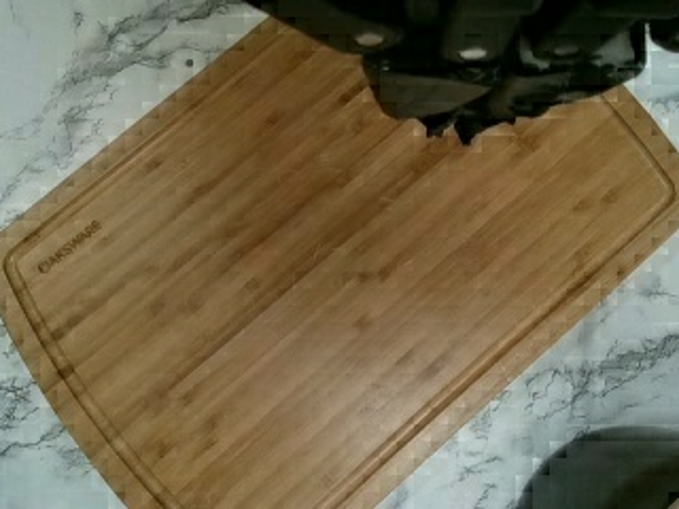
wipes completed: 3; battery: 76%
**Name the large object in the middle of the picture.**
A wooden cutting board.

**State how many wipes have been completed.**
3 wipes

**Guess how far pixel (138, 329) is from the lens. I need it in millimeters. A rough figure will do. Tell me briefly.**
Looking through the camera, pixel (138, 329) is about 427 mm away.

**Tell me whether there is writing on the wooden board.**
Yes, there is.

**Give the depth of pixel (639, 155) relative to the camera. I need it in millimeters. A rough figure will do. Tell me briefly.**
Pixel (639, 155) is at a depth of 436 mm.

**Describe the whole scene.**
A wooden cutting board with a groove around its edge lies at an angle on a white surface with grey marble veining. Black gripper parts reach in from the top, and part of a dark rounded object shows in the bottom right corner. Nothing is resting on the board.

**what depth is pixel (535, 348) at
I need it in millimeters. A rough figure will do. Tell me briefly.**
The distance between the lens and pixel (535, 348) is 419 mm.

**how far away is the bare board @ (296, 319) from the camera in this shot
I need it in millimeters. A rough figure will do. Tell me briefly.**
The bare board @ (296, 319) sits 424 mm from the camera.

